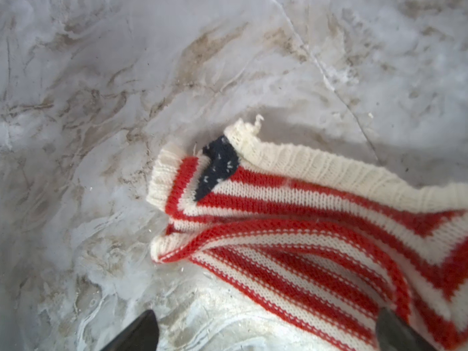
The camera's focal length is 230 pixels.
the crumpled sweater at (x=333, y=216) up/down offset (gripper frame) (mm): 22 up
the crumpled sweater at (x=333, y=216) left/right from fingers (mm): 37 right
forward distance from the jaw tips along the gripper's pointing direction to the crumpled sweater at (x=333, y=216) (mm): 40
